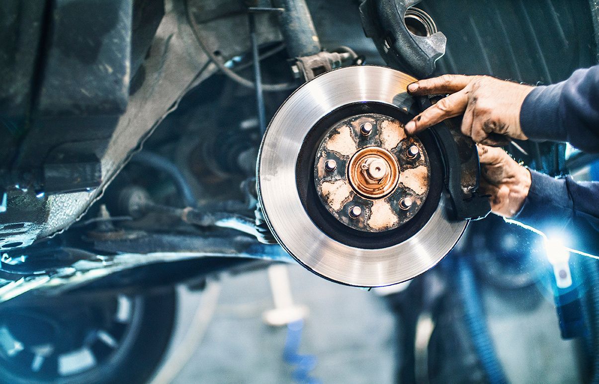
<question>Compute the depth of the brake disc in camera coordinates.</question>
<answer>888 millimetres</answer>
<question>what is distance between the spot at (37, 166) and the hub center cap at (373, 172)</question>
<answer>426 millimetres</answer>
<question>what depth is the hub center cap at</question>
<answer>870 millimetres</answer>
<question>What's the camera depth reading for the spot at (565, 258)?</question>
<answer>1205 millimetres</answer>
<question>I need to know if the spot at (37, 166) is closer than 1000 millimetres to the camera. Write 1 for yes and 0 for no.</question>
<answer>1</answer>
